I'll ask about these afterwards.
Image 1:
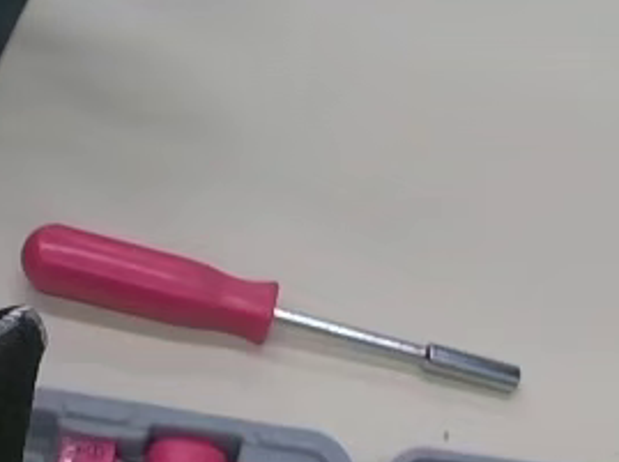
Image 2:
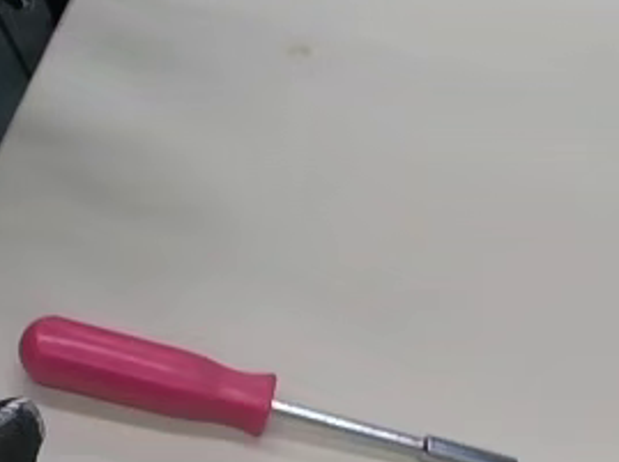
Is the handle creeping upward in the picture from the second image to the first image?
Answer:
Yes.
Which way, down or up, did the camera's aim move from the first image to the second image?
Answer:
Up.
